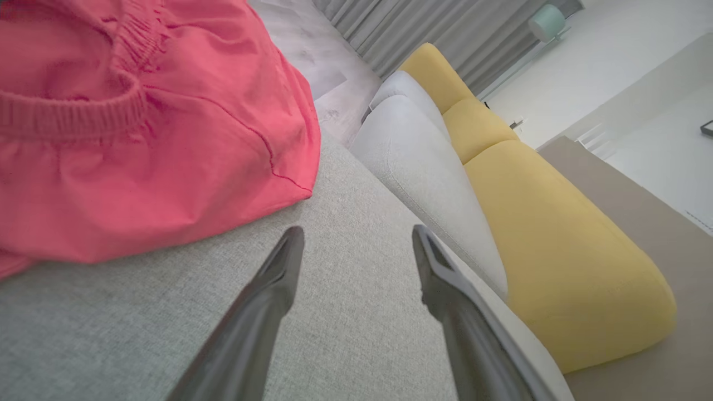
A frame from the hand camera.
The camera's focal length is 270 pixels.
How far apart are the garment seen at (128, 128) and the point at (154, 66) in real space, point to point (m)? Just the number.
0.039
please estimate depth for the garment seen at (128, 128)
Measure in m. Just the number.
0.120
Under 0.06 meters from the camera, the point at (154, 66)?
no
